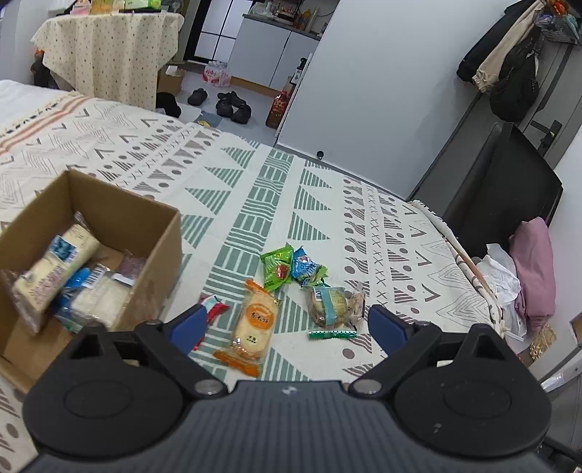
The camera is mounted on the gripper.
### whats closer to the camera the point at x=292, y=16 or the point at x=484, y=277
the point at x=484, y=277

### Guess how far the point at x=281, y=305 is from the lens. Measure in mm.
315 millimeters

### What's the range from the camera to the point at x=77, y=305? Measure in mm.
165 millimeters

### How far is it from the point at x=484, y=277 over to the point at x=281, y=305? Measure in mm.
519 millimeters

### How much distance separates the camera from the point at x=139, y=125? Measure in mm.
500 millimeters

### Find the depth of the point at x=428, y=127. Measure in mm.
1300 millimeters

